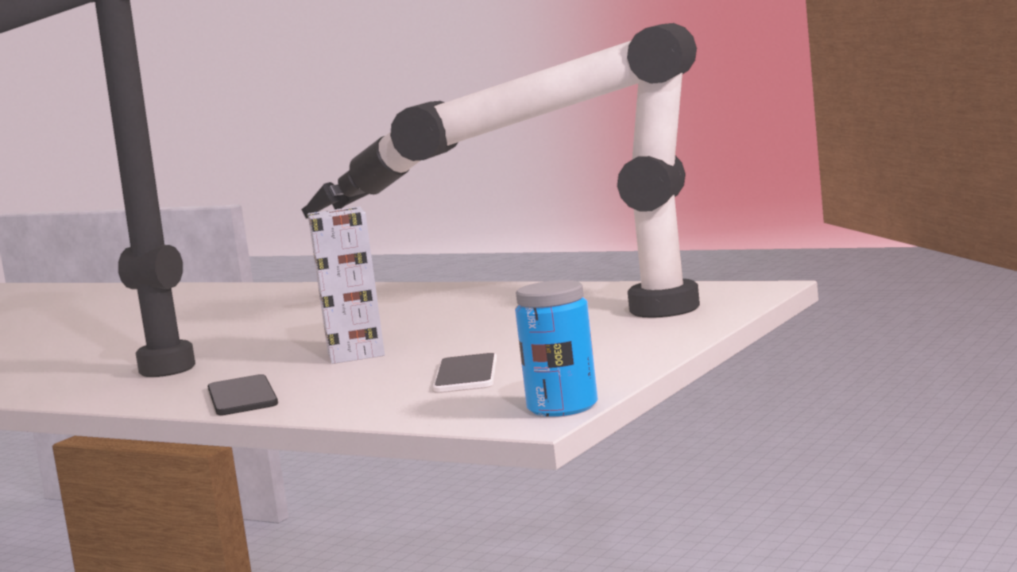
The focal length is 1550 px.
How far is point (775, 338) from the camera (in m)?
4.963
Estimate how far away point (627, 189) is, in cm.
204.0
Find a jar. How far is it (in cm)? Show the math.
Location: (555, 348)
Edges: (548, 282), (563, 416)
Apparent size = √((563 − 548)² + (416 − 282)²) = 135 px
Actual size ≈ 14.3 cm
Depth = focal length × actual size / apparent size = 1550 × 14.3 / 135 = 164.2 cm
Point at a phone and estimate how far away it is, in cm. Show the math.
Location: (465, 372)
Edges: (436, 375), (494, 369)
Apparent size = √((494 − 436)² + (375 − 369)²) = 58 px
Actual size ≈ 7.0 cm
Depth = focal length × actual size / apparent size = 1550 × 7.0 / 58 = 187.1 cm
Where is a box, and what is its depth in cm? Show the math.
Location: (346, 284)
Edges: (336, 210), (357, 359)
Apparent size = √((357 − 336)² + (359 − 210)²) = 150 px
Actual size ≈ 19.8 cm
Depth = focal length × actual size / apparent size = 1550 × 19.8 / 150 = 204.6 cm
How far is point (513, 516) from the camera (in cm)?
358.4
